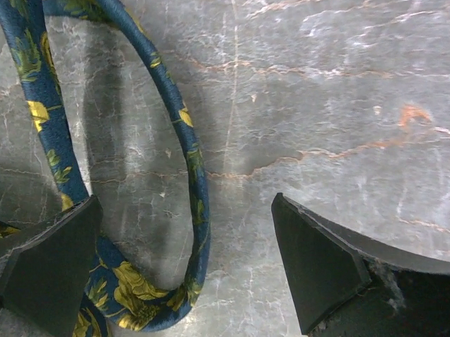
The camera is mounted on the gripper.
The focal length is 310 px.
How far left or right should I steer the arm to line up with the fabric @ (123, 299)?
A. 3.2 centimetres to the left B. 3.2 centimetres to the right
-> A.
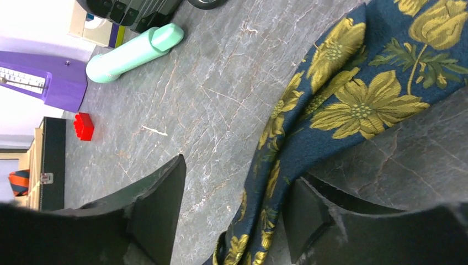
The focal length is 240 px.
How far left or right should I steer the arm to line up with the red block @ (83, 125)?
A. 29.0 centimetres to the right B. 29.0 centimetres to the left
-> B.
